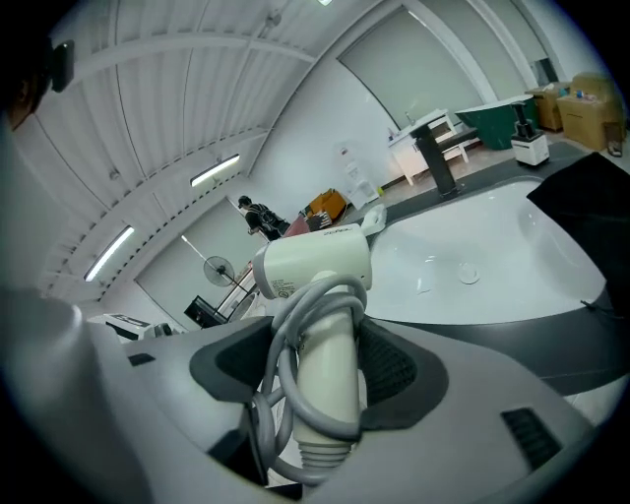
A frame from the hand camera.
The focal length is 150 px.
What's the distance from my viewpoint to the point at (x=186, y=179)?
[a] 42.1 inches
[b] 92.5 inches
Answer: [b]
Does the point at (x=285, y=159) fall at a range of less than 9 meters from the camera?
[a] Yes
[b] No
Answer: [a]
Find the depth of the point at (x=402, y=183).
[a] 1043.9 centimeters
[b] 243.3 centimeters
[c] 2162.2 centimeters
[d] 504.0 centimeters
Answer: [b]
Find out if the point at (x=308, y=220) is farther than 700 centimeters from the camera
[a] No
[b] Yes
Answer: [a]
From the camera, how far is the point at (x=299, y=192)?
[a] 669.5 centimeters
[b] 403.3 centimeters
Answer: [b]
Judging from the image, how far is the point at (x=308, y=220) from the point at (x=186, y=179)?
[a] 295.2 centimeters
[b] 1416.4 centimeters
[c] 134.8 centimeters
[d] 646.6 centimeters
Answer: [a]
